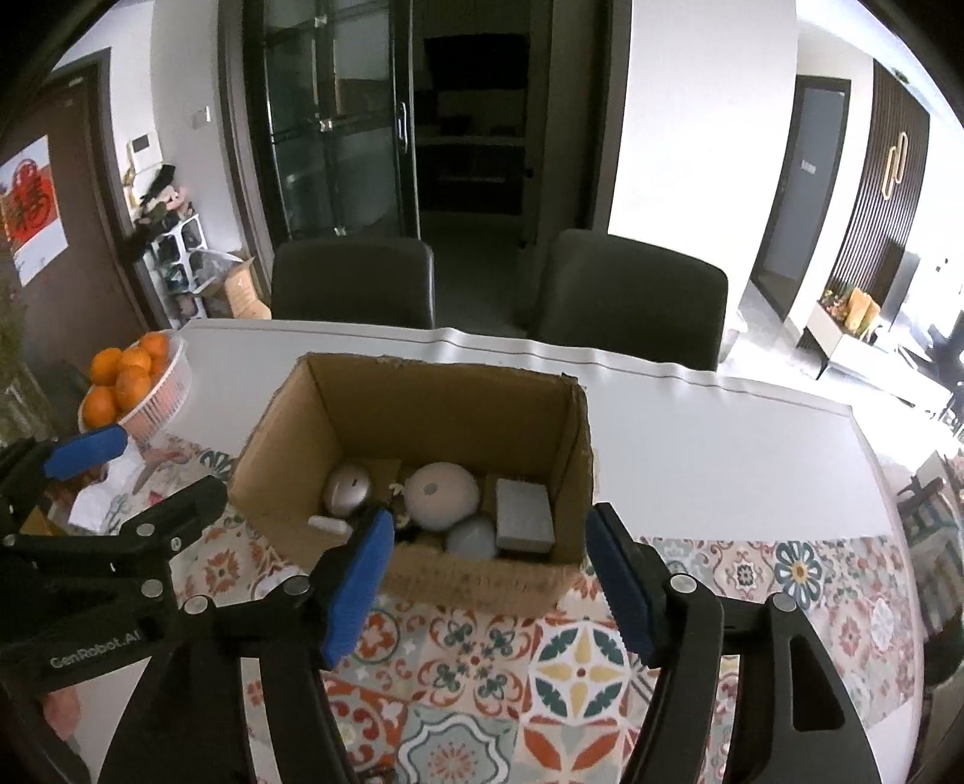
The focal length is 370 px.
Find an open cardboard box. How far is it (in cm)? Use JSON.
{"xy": [422, 398], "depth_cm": 31.0}
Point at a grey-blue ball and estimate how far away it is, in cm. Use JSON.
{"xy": [473, 537], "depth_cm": 30.5}
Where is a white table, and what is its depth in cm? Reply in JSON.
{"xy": [723, 447], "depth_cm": 42.3}
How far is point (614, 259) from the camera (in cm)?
63.0
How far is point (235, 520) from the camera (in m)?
0.341
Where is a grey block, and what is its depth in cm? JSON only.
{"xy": [523, 513], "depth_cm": 31.9}
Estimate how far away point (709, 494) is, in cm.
37.5
